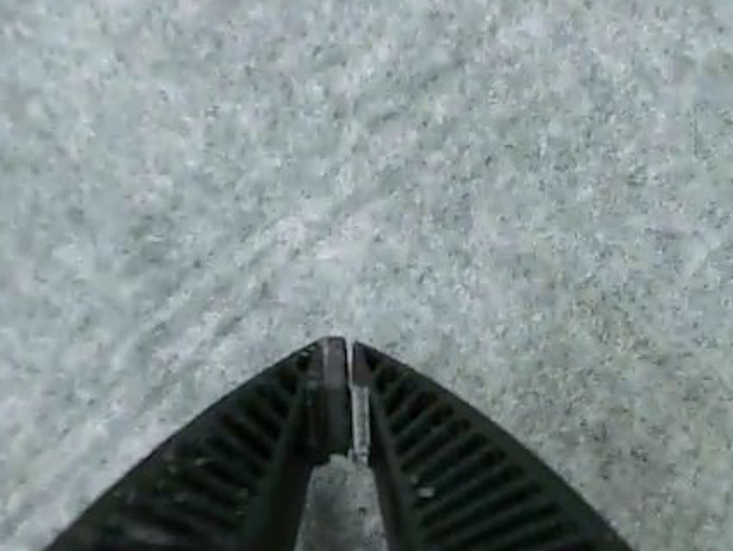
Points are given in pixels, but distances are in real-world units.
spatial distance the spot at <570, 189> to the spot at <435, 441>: 7.0 cm
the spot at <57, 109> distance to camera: 13.7 cm
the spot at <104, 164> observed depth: 13.7 cm
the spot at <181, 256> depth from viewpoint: 13.9 cm
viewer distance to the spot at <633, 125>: 15.8 cm
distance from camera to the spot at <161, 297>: 13.8 cm
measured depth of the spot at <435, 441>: 10.6 cm
